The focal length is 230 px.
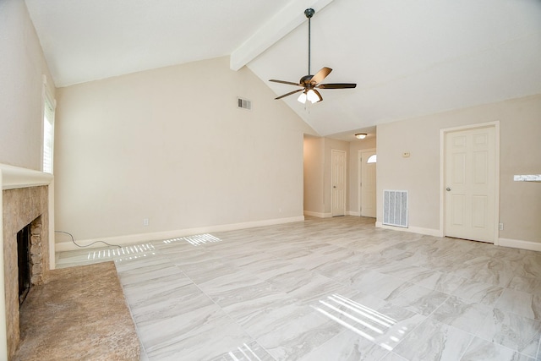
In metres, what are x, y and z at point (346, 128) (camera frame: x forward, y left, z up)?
(6.45, -2.12, 1.47)

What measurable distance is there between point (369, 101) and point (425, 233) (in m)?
3.22

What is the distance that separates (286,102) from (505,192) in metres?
5.05

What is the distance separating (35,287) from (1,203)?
1.60 m

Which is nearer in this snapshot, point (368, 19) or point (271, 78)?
point (368, 19)

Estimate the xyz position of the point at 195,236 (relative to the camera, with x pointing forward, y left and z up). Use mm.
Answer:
(4742, 1539, -1148)

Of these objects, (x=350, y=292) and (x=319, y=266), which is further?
(x=319, y=266)

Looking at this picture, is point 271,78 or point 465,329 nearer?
point 465,329

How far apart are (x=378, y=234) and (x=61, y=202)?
593 centimetres

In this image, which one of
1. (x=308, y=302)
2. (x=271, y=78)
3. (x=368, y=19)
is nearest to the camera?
(x=308, y=302)

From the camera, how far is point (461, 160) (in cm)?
478

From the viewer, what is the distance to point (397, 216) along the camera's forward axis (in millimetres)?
5602

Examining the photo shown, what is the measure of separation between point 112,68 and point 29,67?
1.91 m

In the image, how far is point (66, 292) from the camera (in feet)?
6.56

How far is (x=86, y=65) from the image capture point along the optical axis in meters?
3.22

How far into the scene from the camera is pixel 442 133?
489 cm

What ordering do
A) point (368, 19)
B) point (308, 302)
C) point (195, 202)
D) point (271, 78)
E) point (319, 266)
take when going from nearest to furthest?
point (308, 302)
point (319, 266)
point (368, 19)
point (195, 202)
point (271, 78)

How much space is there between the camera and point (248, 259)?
3402 millimetres

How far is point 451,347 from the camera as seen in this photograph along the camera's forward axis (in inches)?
62.7

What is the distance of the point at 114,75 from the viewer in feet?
13.2

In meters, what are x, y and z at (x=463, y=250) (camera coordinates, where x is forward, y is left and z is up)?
(3.91, -3.28, -1.19)

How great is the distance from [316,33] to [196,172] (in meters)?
3.56

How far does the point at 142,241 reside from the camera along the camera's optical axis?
14.1 feet
